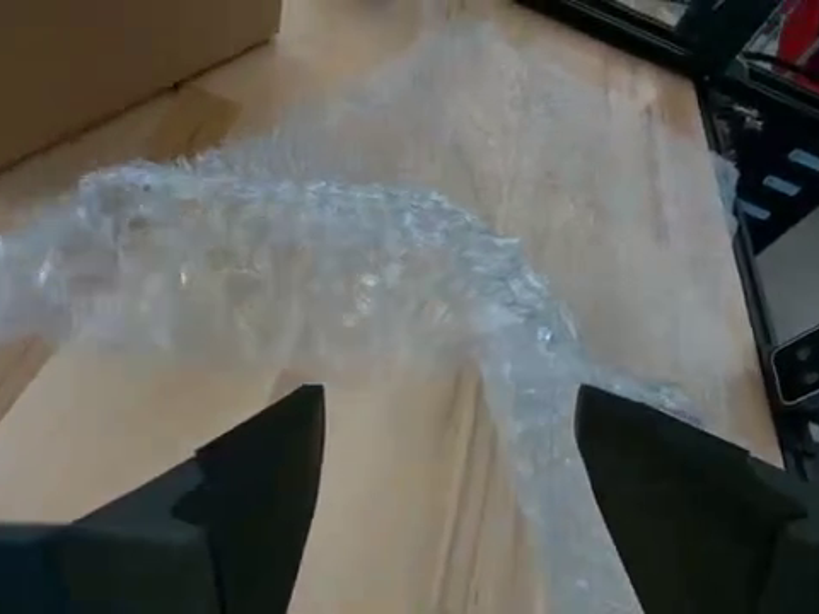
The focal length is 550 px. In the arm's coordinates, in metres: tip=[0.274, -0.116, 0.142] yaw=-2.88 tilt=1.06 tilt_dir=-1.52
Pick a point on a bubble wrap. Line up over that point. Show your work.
Bubble wrap: pixel (292, 249)
Going straight down, the gripper lands at: (299, 578)
Offset right in the image ~ -0.025 m
Offset up in the image ~ 0.169 m
Image right, in the arm's axes = (cos(yaw), sin(yaw)) = (cos(-2.88), sin(-2.88)) = (-0.966, -0.259)
Image up, in the arm's axes = (-sin(yaw), cos(yaw)) = (0.259, -0.966)
Move = offset right * image right + offset up * image up = -0.025 * (-0.966, -0.259) + 0.169 * (0.259, -0.966) = (0.068, -0.157) m
Target = tip + move = (0.274, -0.116) + (0.068, -0.157) = (0.342, -0.273) m
Distance to move = sqrt(0.068**2 + (-0.157)**2) = 0.171 m
Lined up already (within 0.02 m)? 0.171 >= 0.02, so no
